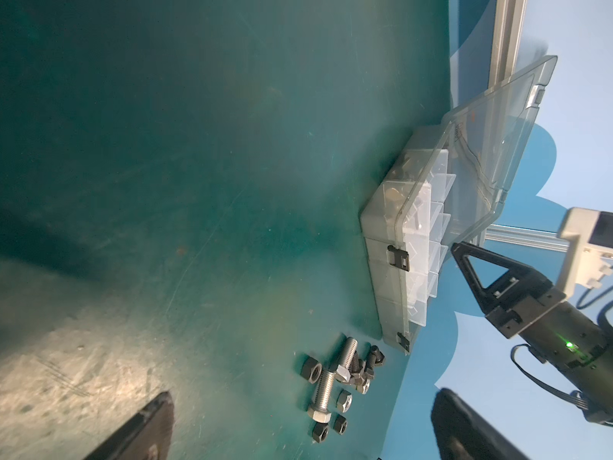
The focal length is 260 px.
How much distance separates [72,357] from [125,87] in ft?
0.339

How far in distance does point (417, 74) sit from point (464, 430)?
375mm

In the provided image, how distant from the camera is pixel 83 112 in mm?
95

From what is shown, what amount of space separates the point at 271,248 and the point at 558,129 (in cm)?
61.4

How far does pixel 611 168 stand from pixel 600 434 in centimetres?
55.0

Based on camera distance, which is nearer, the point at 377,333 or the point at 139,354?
the point at 139,354

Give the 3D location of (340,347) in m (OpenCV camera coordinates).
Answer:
(0.043, 0.138, 0.314)

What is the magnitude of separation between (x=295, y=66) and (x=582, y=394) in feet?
1.213

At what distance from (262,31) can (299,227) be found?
11.8cm

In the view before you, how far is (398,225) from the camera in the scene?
0.260 metres

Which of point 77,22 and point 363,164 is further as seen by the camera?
point 363,164

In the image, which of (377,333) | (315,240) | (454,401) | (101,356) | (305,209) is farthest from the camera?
(377,333)

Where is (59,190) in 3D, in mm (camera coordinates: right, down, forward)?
(-88, -13, 93)

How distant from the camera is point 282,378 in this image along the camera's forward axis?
8.87 inches

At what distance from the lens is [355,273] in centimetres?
30.8

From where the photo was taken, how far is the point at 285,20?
159mm

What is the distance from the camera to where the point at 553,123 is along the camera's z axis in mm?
487

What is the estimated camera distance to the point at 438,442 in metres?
0.086

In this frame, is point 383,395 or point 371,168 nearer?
point 371,168

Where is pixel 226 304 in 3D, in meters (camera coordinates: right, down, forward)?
(-0.051, 0.045, 0.161)

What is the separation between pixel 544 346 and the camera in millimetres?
248

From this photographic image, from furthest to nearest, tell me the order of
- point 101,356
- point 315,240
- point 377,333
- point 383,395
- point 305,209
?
1. point 383,395
2. point 377,333
3. point 315,240
4. point 305,209
5. point 101,356

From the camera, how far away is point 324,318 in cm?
26.6
